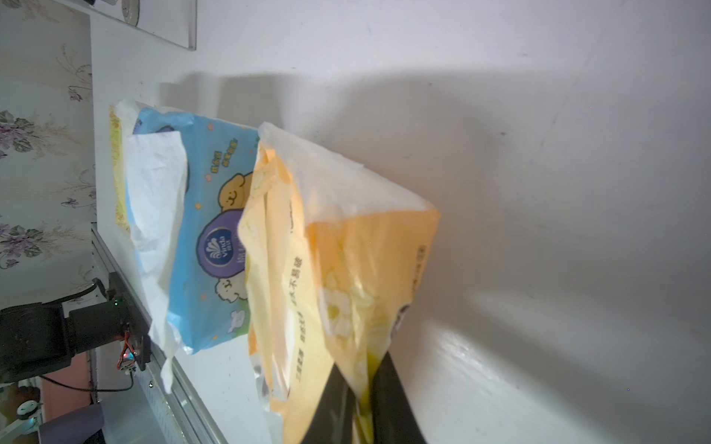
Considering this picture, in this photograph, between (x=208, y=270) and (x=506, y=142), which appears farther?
(x=208, y=270)

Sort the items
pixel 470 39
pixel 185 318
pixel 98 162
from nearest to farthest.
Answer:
pixel 470 39, pixel 185 318, pixel 98 162

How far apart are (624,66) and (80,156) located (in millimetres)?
846

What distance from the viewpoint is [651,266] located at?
74mm

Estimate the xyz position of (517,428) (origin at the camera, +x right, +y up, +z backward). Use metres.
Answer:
(0.065, -0.078, -0.101)

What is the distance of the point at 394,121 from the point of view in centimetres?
11.7

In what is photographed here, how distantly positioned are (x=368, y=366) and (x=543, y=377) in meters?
0.071

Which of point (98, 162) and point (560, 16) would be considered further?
point (98, 162)

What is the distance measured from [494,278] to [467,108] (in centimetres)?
6.4

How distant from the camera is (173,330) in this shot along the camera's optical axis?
150 millimetres

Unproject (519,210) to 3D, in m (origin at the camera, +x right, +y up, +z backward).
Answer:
(0.061, 0.004, -0.092)

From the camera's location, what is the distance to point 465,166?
101 millimetres

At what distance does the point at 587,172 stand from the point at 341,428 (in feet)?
0.335

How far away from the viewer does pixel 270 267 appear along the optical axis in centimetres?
12.3

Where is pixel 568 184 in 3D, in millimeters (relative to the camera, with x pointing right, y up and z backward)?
(71, 12, -83)

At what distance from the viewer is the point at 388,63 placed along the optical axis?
0.116 metres

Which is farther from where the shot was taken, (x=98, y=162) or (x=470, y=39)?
(x=98, y=162)

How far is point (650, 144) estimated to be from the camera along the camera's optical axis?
71 millimetres

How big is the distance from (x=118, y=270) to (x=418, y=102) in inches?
24.27

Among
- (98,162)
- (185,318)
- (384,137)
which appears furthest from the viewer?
(98,162)

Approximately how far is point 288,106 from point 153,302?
0.136 m

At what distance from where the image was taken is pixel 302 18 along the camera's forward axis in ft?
0.481

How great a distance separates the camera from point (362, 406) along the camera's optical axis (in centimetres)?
7.3
